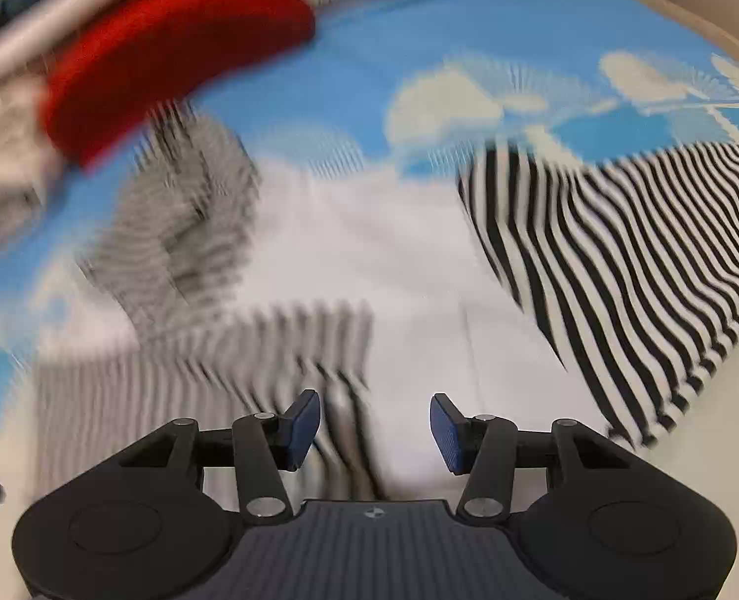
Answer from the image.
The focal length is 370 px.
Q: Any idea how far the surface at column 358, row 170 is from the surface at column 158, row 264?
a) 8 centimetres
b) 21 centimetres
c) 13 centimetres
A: b)
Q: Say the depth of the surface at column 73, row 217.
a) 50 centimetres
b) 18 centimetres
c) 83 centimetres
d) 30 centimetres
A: a)
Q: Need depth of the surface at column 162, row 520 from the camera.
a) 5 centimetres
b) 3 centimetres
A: a)
